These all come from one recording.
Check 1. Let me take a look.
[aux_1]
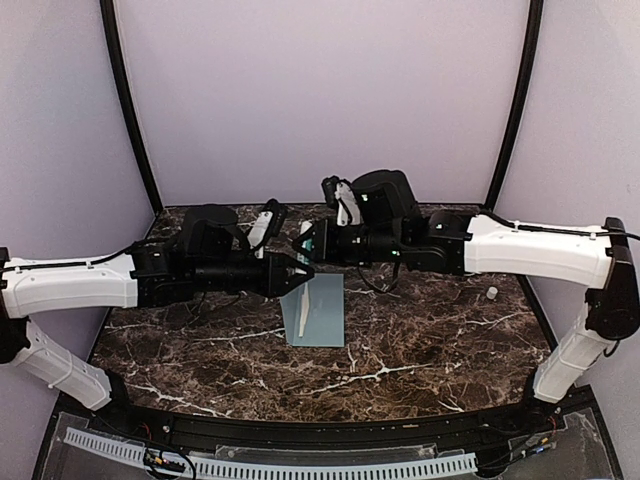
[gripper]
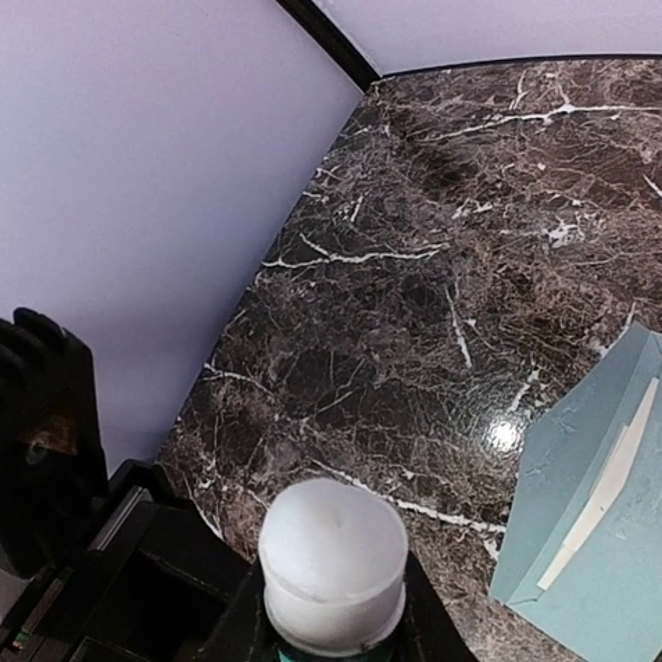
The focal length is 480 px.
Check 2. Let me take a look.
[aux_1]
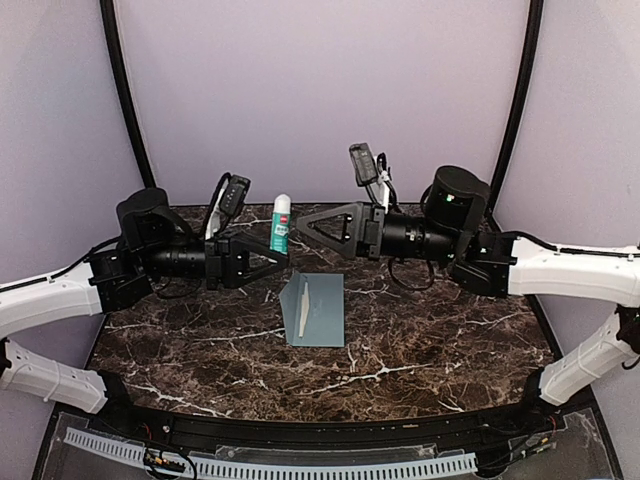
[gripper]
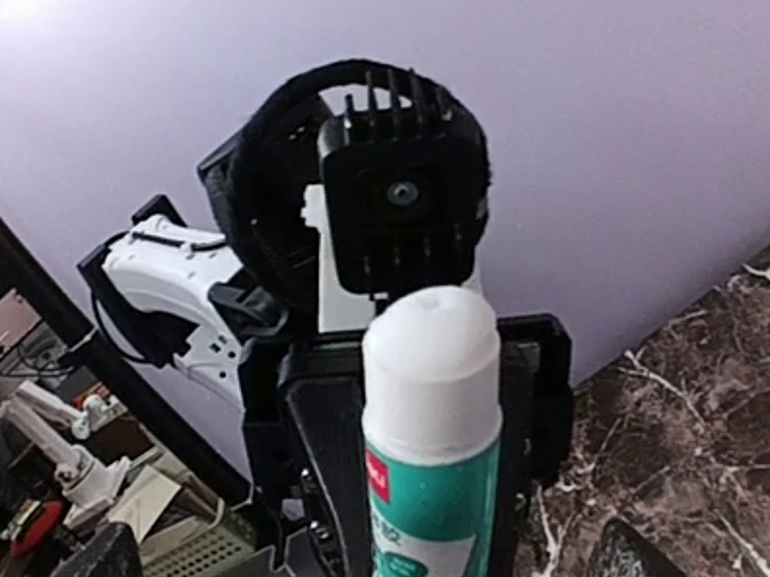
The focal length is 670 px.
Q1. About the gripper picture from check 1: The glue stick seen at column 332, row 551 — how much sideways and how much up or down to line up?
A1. In the plane at right angles to the fingers, the tool must move to align with the glue stick seen at column 332, row 551 by 0 millimeters to the left and 36 millimeters up.

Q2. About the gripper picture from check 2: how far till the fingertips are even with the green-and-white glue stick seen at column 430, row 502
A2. The along-axis distance from the fingertips to the green-and-white glue stick seen at column 430, row 502 works out to 11 millimeters.

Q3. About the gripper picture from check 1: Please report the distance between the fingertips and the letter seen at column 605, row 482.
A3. Measured from the fingertips, the letter seen at column 605, row 482 is 258 millimeters away.

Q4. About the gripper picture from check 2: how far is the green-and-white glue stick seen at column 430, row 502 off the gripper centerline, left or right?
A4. The lateral shift required before the jaws line up with the green-and-white glue stick seen at column 430, row 502 is 11 millimeters to the right.

